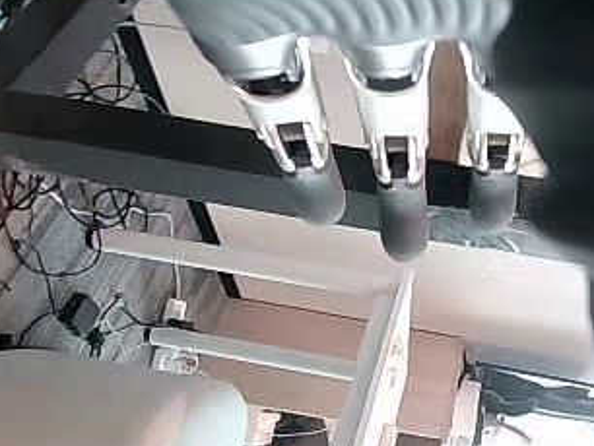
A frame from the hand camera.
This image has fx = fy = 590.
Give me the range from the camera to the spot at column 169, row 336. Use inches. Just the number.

60.8

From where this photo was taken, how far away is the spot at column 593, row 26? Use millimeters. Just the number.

51

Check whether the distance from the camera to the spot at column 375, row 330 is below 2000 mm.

Yes.

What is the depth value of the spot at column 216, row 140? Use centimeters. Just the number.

22.8

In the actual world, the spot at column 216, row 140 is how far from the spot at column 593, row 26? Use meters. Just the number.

0.184

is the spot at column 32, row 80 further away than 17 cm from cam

Yes.

